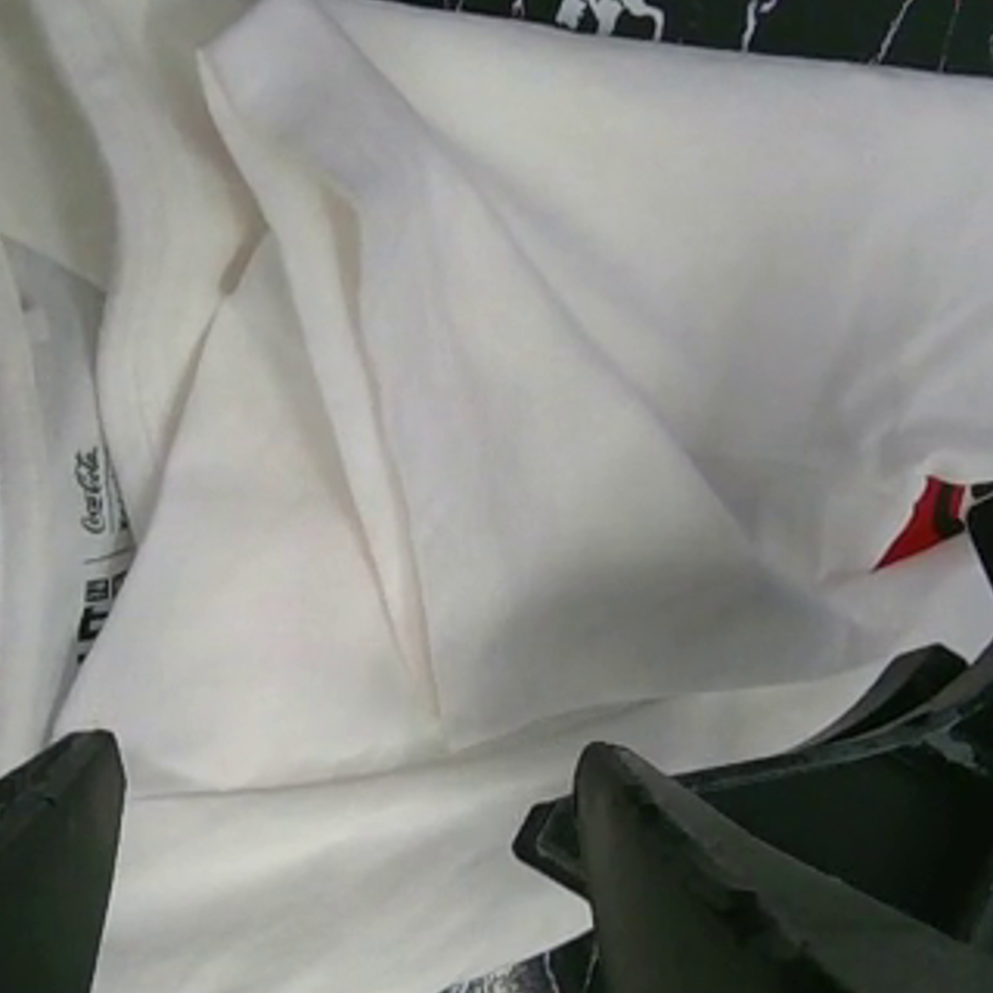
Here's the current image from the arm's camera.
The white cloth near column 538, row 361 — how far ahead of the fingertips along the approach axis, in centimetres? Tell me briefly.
Looks like 13.2cm.
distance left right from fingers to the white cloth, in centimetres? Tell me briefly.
4.0cm to the right, roughly.
